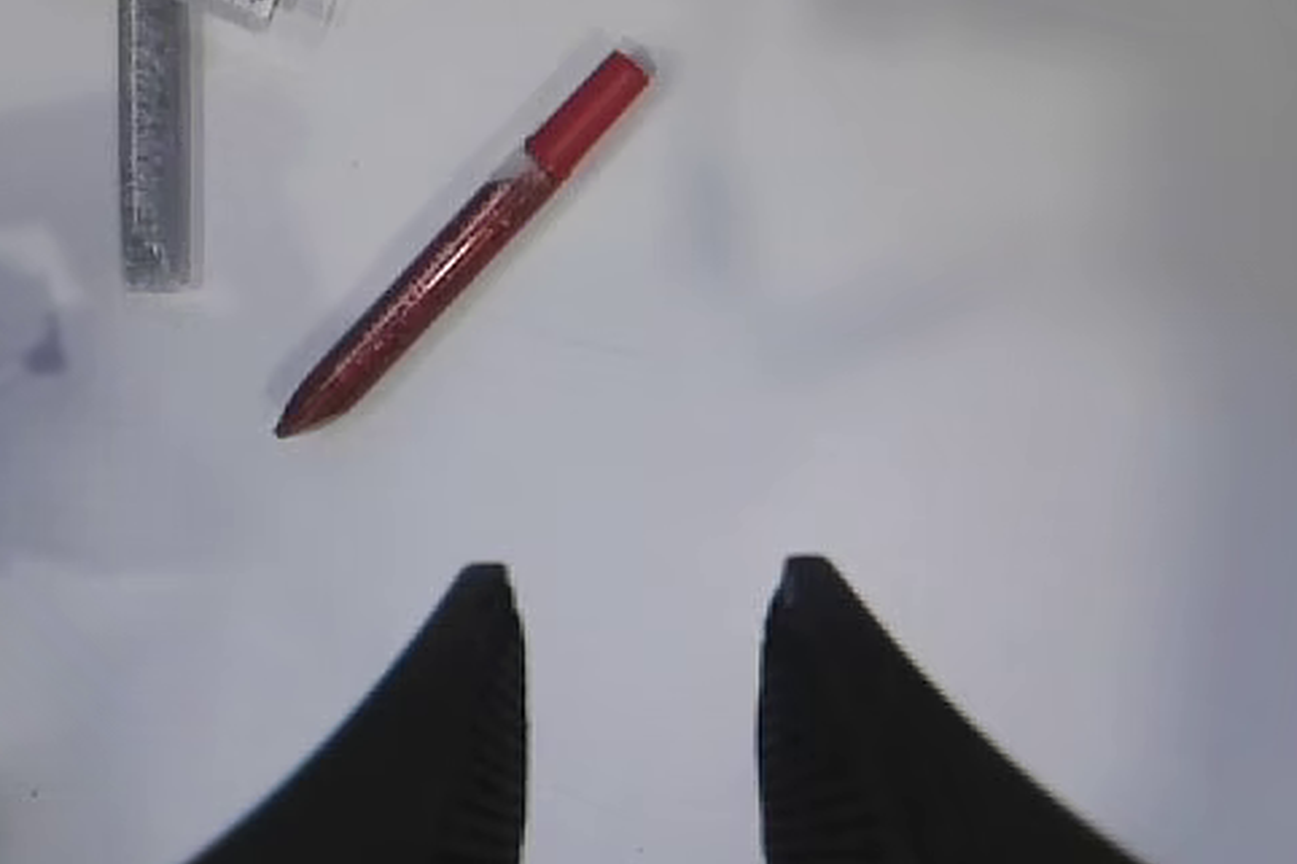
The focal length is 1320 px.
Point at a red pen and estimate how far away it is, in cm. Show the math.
Position in the image: (555, 149)
Edge pixels: (286, 438), (637, 62)
Size in the image = √((637 − 286)² + (438 − 62)²) = 514 px
True size ≈ 13.1 cm
Depth = focal length × true size ÷ size in the image = 1320 × 13.1 ÷ 514 = 33.6 cm
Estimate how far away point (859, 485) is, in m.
0.32
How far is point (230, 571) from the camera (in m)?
0.36
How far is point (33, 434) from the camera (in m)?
0.37
